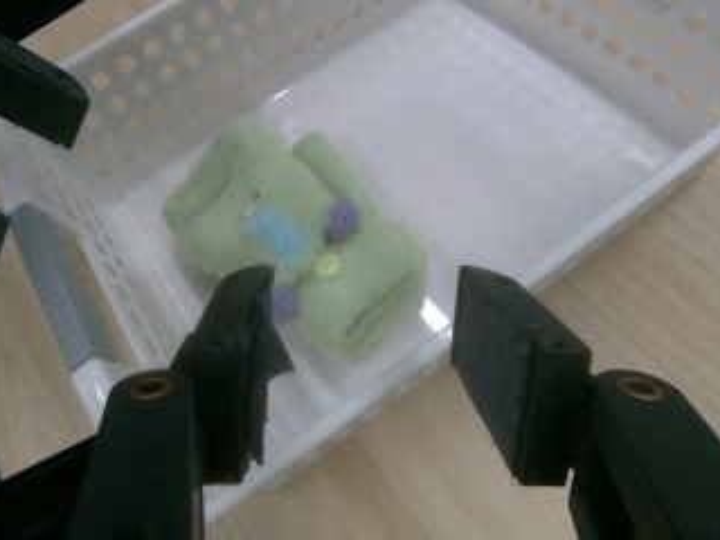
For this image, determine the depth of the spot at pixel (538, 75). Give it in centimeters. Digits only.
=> 28.7
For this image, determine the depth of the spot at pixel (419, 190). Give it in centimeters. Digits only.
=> 26.4
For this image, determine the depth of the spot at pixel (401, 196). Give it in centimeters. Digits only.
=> 26.4
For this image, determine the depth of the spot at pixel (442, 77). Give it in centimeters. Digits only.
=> 29.4
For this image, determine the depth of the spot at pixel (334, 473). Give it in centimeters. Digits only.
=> 20.9
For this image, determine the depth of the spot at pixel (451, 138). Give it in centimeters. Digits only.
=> 27.6
